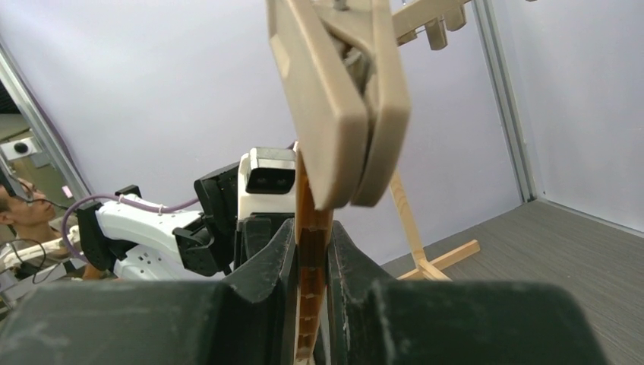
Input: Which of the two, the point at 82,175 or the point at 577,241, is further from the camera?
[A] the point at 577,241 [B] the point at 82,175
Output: [B] the point at 82,175
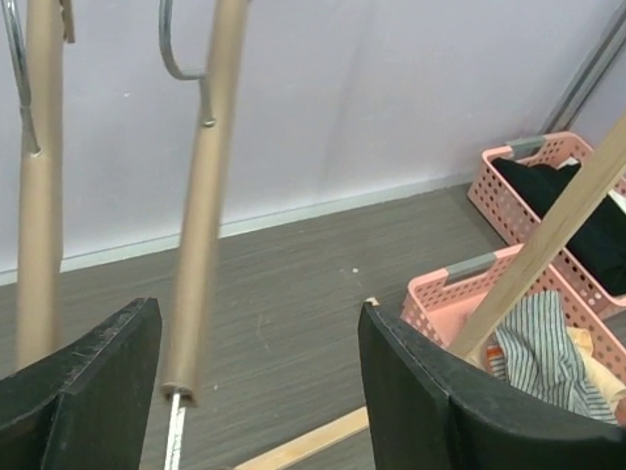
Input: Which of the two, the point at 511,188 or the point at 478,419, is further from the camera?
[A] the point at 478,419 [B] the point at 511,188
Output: [B] the point at 511,188
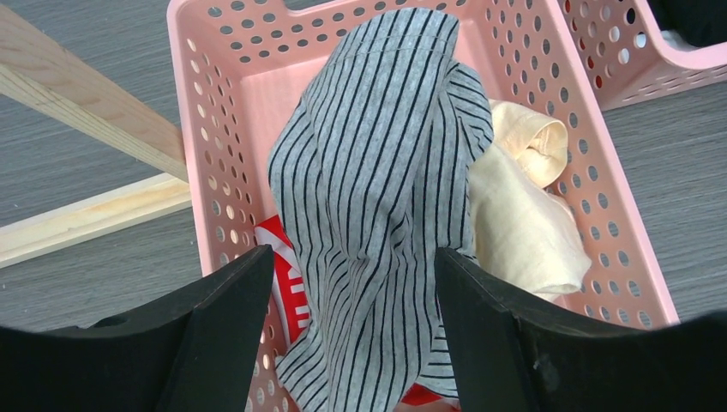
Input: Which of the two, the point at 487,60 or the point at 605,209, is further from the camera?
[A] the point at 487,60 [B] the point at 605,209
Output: [A] the point at 487,60
